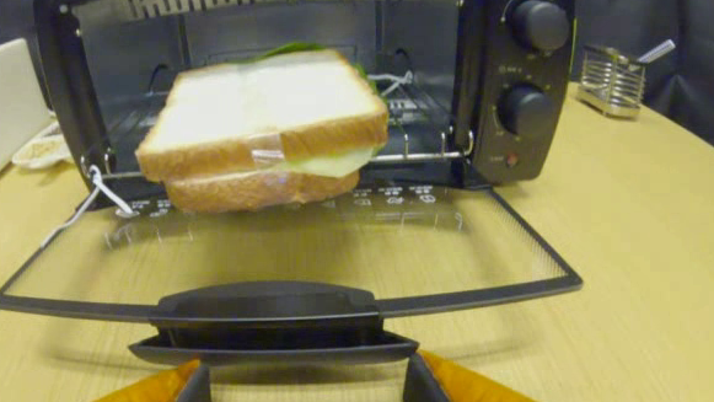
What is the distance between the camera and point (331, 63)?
0.20m

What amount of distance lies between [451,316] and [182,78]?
0.21 metres

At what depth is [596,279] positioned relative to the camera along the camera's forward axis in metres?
0.22

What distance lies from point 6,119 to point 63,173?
153 mm

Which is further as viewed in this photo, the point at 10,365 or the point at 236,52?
the point at 236,52

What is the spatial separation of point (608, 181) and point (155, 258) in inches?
15.02

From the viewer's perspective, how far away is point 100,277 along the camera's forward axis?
0.662 feet

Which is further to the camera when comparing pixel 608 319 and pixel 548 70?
pixel 548 70

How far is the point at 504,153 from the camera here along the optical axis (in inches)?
10.52

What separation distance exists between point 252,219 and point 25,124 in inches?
15.49

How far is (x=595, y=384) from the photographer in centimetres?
15.4

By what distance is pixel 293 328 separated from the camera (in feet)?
0.44

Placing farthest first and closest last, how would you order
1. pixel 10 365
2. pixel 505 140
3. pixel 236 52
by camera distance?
pixel 236 52
pixel 505 140
pixel 10 365

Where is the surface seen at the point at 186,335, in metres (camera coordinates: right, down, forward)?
(-0.063, 0.058, 0.133)

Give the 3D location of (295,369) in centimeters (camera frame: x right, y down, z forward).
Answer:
(-2.6, 8.6, 16.3)

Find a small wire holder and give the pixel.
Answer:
(610,80)

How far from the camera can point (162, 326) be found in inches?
4.99

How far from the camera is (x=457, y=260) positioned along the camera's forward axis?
0.23 metres
